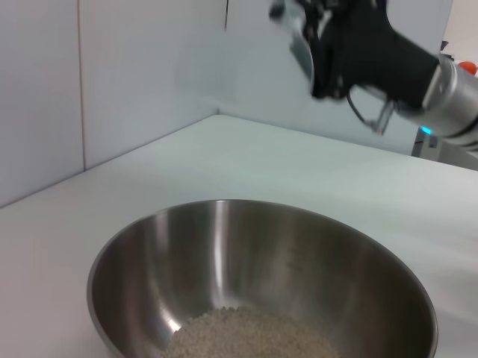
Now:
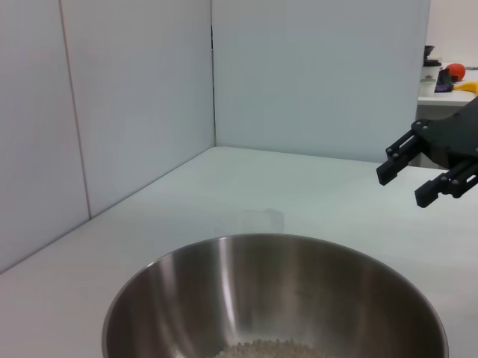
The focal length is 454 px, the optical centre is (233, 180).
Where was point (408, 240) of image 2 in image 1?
[403, 228]
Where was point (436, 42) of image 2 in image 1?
[451, 40]
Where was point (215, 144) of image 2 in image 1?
[218, 112]
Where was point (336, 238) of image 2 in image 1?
[331, 217]
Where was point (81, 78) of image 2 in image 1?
[90, 22]
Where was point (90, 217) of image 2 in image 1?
[85, 168]
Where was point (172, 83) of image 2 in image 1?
[183, 43]
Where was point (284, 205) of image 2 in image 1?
[283, 180]
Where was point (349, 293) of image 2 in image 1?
[342, 270]
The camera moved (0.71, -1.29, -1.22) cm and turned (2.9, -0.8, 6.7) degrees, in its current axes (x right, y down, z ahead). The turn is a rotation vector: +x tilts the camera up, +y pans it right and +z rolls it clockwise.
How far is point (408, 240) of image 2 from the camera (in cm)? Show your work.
Same point in image 1: (403, 228)
Lens distortion: small
Without the rotation = (403, 228) rotated by (-2.9, 0.8, -6.7) degrees = (417, 231)
Parallax in x = 417 − 408 = 9 px, too small to triangulate
Estimated depth ≈ 58.4 cm
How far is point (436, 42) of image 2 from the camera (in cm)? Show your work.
Same point in image 1: (451, 40)
Lens distortion: small
Without the rotation = (451, 40) rotated by (-2.9, 0.8, -6.7) degrees = (439, 39)
Parallax in x = 439 − 436 = 3 px, too small to triangulate
Estimated depth ≈ 212.1 cm
